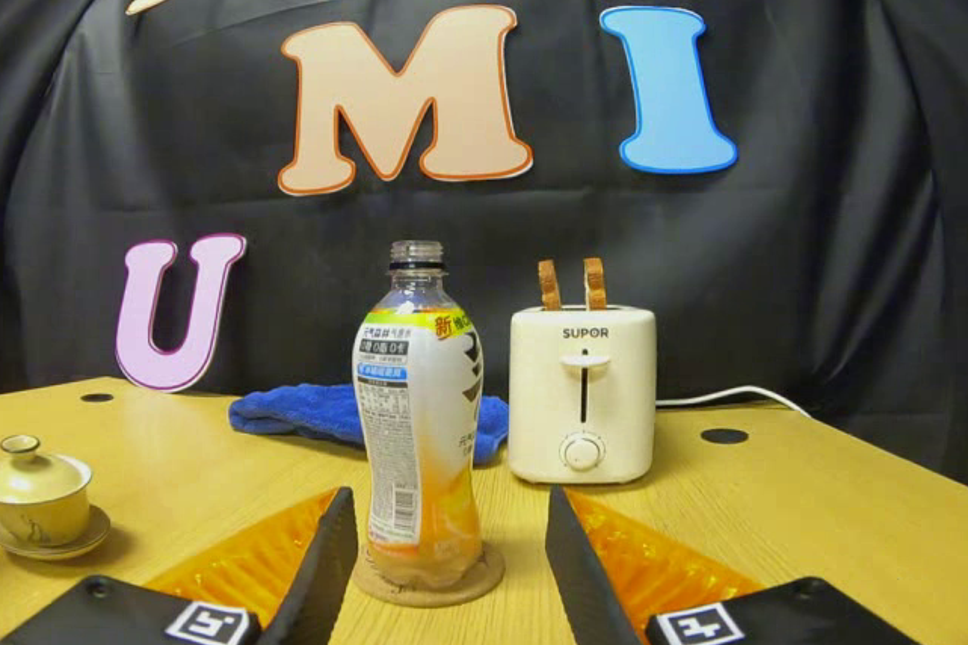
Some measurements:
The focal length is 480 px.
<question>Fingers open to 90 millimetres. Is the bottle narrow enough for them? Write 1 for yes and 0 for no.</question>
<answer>1</answer>
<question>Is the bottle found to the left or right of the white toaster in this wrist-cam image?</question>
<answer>Left.</answer>
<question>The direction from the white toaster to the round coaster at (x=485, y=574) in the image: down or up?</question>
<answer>Down.</answer>
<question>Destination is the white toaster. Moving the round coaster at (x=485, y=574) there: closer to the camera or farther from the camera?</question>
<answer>Farther.</answer>
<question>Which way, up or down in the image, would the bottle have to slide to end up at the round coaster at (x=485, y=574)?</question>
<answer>Down.</answer>
